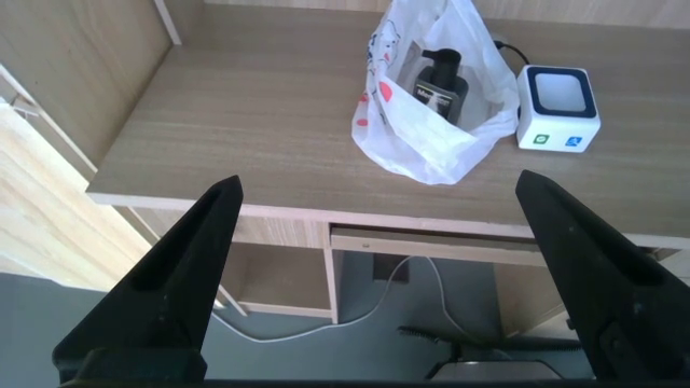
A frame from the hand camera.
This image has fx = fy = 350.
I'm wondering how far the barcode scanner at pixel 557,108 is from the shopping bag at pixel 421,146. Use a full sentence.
Going straight from the shopping bag at pixel 421,146 to the barcode scanner at pixel 557,108 covers 20.3 cm.
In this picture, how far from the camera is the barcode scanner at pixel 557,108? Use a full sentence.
Looking through the camera, the barcode scanner at pixel 557,108 is about 46.7 cm away.
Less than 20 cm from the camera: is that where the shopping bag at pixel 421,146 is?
No.
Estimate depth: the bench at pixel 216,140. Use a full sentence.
The camera is separated from the bench at pixel 216,140 by 49.7 cm.
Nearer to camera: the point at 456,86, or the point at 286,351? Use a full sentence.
Comparing how far the point at 456,86 and the point at 286,351 are from the camera, the nearer is the point at 456,86.
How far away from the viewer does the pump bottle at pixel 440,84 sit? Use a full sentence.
The range from the camera to the pump bottle at pixel 440,84 is 42.2 cm.
